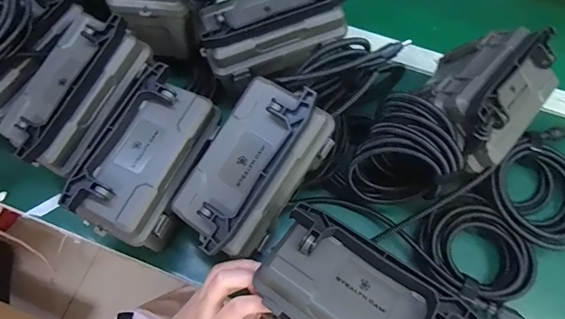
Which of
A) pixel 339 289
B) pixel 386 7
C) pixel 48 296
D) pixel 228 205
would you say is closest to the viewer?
pixel 339 289

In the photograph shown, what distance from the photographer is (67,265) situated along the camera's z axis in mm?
1122

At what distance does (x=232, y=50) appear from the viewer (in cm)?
47.3

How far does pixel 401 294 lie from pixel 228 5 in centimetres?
37.4

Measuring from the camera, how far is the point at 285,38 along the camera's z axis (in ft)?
1.594

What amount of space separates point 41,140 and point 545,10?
2.732ft

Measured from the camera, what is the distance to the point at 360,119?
0.531 metres

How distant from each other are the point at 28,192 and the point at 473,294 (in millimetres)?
546

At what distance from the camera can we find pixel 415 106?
1.480 ft

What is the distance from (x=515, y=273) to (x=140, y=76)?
0.477 m

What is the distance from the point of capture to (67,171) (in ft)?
1.376

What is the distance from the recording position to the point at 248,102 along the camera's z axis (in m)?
0.405

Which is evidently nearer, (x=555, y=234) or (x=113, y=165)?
(x=113, y=165)

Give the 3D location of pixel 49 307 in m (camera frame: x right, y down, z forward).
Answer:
(-0.660, 0.416, 1.103)

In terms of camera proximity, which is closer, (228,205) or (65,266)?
(228,205)

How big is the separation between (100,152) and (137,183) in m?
0.054

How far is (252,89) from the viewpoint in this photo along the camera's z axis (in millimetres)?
407

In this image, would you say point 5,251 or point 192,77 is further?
point 5,251

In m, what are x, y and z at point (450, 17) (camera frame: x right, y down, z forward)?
(0.349, -0.300, 0.886)

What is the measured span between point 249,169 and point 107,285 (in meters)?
0.984

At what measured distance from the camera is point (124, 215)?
384mm

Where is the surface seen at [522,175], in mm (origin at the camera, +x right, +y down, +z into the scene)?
(315, 21, 561)

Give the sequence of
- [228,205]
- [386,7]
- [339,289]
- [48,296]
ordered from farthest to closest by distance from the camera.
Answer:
[48,296], [386,7], [228,205], [339,289]
